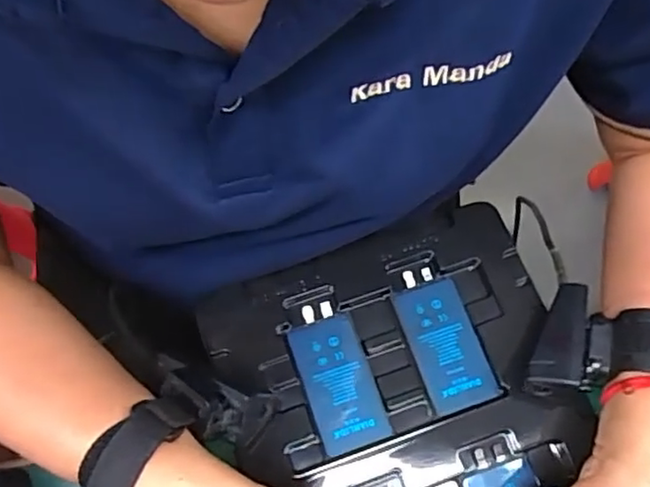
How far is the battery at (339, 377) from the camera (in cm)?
40.2
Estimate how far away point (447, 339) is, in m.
0.409
